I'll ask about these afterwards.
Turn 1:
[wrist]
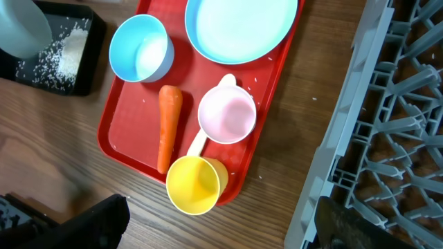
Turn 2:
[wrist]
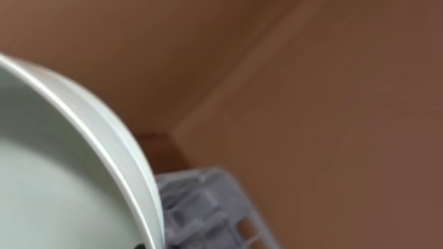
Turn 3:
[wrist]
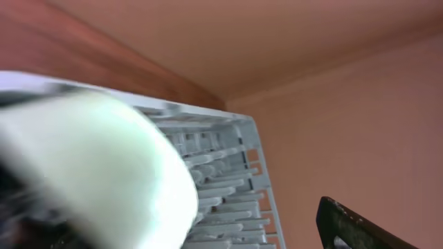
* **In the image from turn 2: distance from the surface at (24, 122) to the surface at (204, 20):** 35.6 centimetres
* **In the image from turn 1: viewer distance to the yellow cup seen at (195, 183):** 35.2 centimetres
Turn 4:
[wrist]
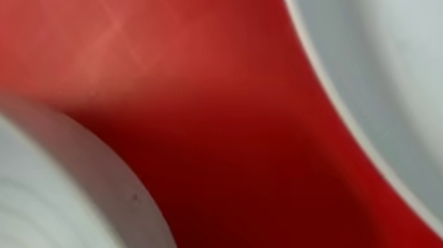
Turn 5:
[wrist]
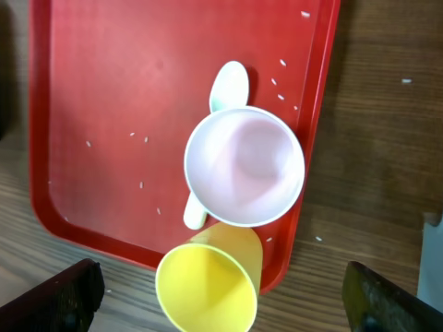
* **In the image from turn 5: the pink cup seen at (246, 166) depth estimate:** 27.0 centimetres
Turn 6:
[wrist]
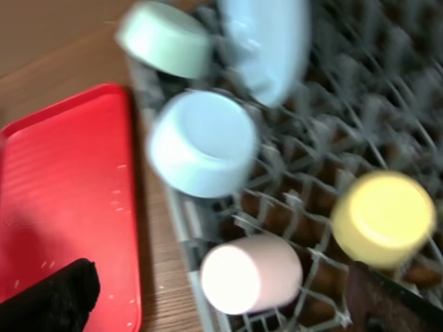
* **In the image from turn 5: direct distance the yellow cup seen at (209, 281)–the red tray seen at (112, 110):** 19.4 centimetres
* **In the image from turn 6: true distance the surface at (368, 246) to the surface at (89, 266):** 21.0 centimetres
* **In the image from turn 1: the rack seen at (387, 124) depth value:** 27.2 centimetres
